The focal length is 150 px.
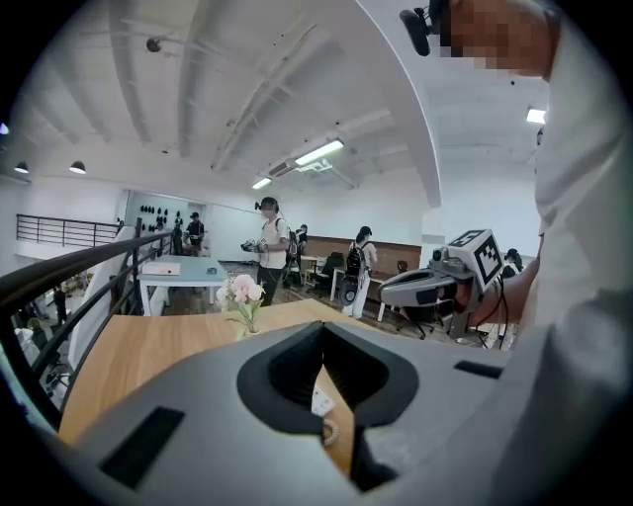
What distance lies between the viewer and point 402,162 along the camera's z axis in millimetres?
2658

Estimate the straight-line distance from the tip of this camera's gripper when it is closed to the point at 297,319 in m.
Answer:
0.75

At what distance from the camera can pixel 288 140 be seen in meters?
2.96

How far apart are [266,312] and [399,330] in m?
2.22

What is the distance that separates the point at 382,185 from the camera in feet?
10.34

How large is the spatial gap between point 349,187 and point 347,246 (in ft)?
5.24

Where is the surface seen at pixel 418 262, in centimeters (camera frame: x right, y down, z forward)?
(200.1, 25.8, 264.7)

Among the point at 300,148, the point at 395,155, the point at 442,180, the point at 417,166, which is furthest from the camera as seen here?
the point at 300,148

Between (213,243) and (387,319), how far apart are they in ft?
20.21

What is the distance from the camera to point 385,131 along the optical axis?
6.754ft

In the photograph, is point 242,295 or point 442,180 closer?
point 242,295

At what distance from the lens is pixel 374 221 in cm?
329.2

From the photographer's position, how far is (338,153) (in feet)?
9.63

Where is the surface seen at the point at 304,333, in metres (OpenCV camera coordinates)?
(-0.010, 0.056, 0.091)

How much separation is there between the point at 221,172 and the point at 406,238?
6.48 meters

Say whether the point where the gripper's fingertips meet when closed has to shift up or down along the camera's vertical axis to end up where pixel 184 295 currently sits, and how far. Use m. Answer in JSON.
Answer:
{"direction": "down", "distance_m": 0.748}

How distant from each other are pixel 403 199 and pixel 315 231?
2630 millimetres

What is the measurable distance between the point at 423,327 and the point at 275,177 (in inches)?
190.17

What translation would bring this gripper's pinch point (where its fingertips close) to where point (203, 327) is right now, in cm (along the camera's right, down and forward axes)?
(-51.5, 29.1, 40.4)

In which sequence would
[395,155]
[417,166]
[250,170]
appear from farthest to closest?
1. [250,170]
2. [395,155]
3. [417,166]

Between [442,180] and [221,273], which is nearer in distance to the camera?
[221,273]

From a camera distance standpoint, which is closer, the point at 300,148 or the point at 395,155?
the point at 395,155

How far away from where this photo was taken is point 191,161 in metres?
3.97

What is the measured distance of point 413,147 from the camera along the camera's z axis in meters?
1.04

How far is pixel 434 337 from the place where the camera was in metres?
1.77

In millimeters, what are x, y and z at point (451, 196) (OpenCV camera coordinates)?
(2413, -973, 2090)

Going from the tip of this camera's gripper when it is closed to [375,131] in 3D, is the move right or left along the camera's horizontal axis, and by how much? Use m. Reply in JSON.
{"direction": "right", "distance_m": 0.988}
